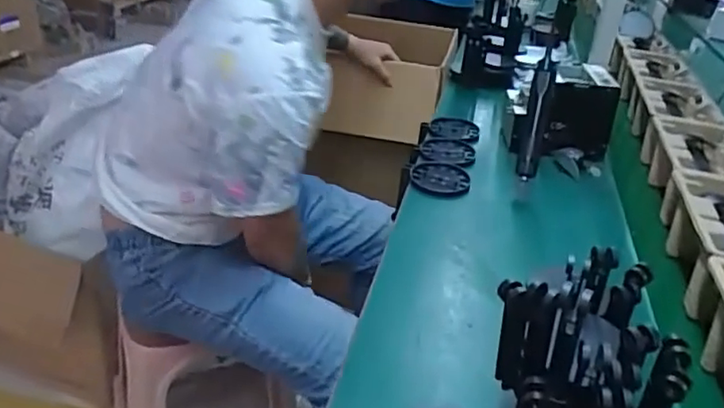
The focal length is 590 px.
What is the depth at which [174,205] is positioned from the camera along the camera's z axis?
91.8cm

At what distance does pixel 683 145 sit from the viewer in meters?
0.934

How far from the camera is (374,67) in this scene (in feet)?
4.311

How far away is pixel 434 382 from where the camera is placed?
60.9 cm

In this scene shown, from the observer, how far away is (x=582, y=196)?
0.918m

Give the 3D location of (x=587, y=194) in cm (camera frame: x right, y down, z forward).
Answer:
(36.5, -1.6, 91.9)

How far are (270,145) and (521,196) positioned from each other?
0.407 meters

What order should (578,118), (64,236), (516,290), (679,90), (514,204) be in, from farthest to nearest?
(64,236)
(679,90)
(578,118)
(514,204)
(516,290)

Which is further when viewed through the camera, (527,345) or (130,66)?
(130,66)

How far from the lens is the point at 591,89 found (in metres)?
1.026

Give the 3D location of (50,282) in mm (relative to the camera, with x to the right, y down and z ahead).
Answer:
(-661, 165, 1339)

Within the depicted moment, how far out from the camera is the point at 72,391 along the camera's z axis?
4.734 feet

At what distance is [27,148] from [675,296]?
4.329 feet

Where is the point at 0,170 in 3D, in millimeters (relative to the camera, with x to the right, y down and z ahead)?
(-822, -81, 1426)

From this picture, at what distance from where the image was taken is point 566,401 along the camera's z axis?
0.503 metres

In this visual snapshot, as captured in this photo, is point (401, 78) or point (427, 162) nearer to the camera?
point (427, 162)

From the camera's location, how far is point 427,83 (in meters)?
1.331

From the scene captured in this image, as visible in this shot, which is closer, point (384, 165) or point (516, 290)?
point (516, 290)

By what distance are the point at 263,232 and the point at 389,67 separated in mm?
573

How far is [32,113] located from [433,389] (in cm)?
127.1

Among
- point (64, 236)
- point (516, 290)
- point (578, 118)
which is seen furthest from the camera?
point (64, 236)

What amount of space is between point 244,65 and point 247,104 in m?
0.049

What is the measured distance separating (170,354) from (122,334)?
0.290 feet
